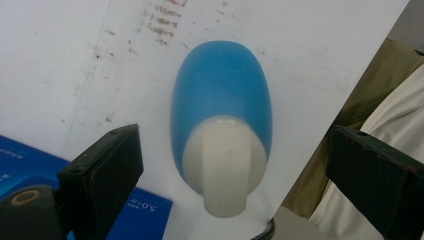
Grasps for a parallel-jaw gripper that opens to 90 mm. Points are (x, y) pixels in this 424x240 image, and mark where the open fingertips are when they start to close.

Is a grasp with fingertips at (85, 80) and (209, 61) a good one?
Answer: No

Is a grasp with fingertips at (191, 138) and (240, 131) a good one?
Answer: No

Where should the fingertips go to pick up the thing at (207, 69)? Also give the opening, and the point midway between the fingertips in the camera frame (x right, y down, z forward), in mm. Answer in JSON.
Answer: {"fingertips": [[152, 141], [279, 128]], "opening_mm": 59, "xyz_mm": [2, 7, 101]}

